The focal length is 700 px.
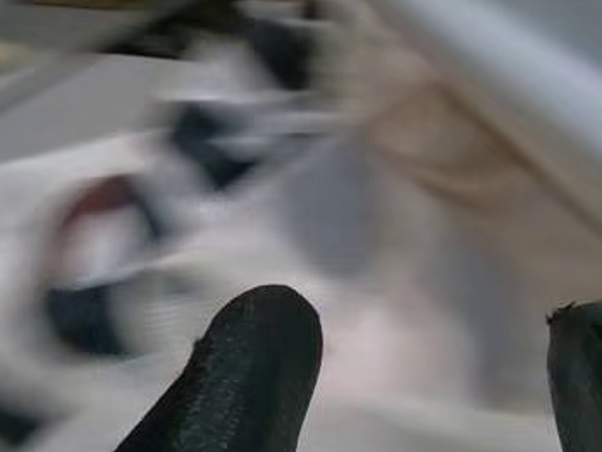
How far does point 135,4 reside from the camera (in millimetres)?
910

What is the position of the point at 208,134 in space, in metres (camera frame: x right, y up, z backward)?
(-0.040, 0.039, -0.313)

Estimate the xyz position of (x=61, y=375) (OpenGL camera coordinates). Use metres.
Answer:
(-0.076, -0.048, -0.227)

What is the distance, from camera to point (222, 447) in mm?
64

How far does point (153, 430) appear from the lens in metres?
0.07

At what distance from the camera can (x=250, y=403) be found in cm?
7.0

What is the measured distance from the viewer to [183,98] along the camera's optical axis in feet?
1.09

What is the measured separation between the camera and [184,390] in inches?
2.86

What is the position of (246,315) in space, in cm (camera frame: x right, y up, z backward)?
(-0.7, -1.1, -8.9)

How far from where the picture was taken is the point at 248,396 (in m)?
0.07

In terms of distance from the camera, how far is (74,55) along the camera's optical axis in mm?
832

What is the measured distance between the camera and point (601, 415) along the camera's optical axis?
7.5 centimetres
